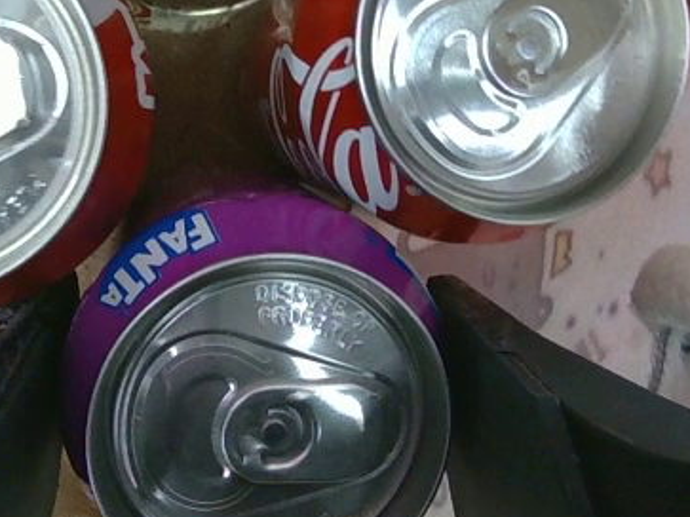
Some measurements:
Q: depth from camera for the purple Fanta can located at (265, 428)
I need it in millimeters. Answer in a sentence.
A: The purple Fanta can located at (265, 428) has a depth from the camera of 107 millimeters.
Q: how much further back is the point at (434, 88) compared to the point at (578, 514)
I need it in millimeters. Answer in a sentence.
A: Behind the point at (578, 514), at a greater camera distance, sits the point at (434, 88), by 32 millimeters.
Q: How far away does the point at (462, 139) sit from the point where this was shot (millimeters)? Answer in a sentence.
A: The estimated depth of the point at (462, 139) from the camera is 110 millimeters.
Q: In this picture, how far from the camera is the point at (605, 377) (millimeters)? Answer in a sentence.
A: Judging by eye, the point at (605, 377) is 97 millimeters from the camera.
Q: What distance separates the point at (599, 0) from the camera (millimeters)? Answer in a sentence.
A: From the viewpoint of this photo, the point at (599, 0) is 110 millimeters away.
